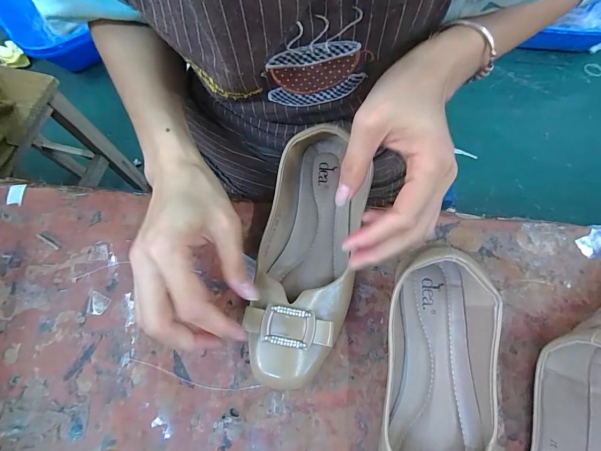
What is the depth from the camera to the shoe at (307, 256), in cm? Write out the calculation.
Opposite edges: (337, 125), (277, 389)
Physical size across the view ~ 23.6 cm
Size in the image = sqrt((337 - 277)**2 + (389 - 125)**2) = 271 px
Focal length ~ 320 px
Distance = focal length * physical size / size in the image = 320 * 23.6 / 271 = 27.9 cm
